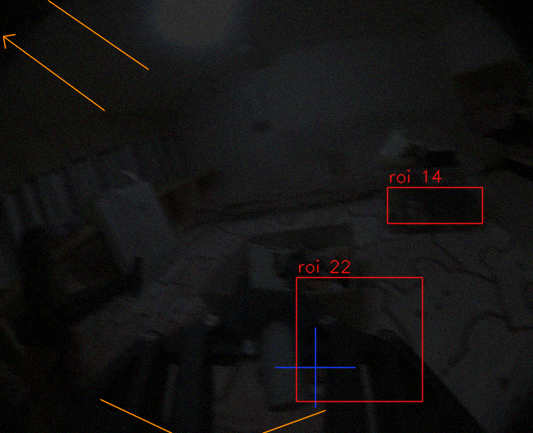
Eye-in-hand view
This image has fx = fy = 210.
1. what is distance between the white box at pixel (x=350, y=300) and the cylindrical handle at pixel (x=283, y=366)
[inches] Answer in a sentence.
It comes to 9.8 in.
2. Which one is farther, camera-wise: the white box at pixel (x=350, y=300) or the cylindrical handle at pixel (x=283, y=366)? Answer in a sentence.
The white box is further.
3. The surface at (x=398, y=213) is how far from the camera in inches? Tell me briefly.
Roughly 21.7 in from the viewpoint.
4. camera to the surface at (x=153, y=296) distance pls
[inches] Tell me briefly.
Around 23.9 in.
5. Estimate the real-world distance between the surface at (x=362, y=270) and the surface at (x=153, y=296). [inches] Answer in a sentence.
It's about 26.1 in.
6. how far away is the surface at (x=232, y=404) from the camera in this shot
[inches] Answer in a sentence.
The depth is 9.4 in.
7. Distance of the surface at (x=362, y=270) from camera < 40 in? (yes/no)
yes
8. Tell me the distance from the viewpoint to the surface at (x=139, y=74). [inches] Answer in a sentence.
Its depth is about 28.0 in.
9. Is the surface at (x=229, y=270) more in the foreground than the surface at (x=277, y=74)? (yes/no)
yes
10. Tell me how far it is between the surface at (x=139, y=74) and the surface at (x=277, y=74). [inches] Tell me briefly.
Straight line: 35.0 in.
